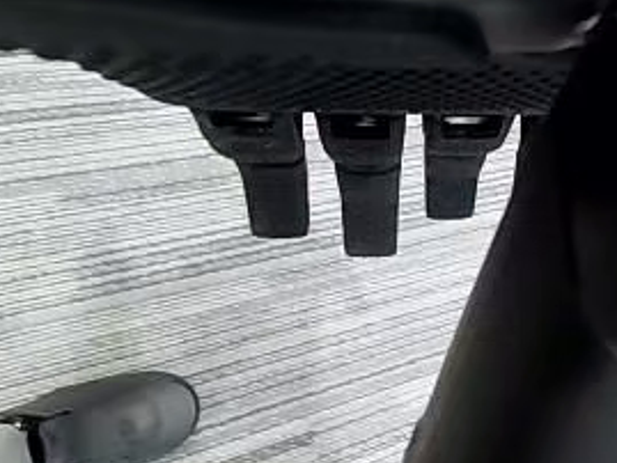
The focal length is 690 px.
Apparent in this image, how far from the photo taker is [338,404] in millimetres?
608

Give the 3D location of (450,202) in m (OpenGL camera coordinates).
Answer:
(0.034, 0.007, -0.164)

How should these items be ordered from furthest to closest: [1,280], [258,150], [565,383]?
[1,280] → [258,150] → [565,383]

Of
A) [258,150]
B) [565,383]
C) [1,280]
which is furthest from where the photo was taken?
[1,280]

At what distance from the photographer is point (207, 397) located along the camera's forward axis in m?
0.59

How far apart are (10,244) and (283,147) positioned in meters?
0.49

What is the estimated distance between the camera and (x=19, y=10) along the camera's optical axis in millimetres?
73

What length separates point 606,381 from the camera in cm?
6.3

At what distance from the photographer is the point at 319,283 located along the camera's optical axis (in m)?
0.61

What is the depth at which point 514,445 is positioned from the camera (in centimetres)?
7.1

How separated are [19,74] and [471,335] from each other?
0.56 metres

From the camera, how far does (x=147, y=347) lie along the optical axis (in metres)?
0.58

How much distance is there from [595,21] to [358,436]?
581mm

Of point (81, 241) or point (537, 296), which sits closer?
point (537, 296)

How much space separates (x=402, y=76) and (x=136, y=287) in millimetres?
524

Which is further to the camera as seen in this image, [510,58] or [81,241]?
[81,241]

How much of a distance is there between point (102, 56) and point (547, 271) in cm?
5.4

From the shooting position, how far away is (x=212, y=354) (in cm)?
58.9

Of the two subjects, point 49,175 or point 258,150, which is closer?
point 258,150

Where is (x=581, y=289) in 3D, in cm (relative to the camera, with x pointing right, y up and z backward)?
(2.5, -0.6, -6.2)

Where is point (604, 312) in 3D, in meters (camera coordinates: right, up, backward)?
(0.027, -0.008, -0.061)

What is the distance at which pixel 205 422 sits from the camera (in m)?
0.59

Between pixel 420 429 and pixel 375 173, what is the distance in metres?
0.07
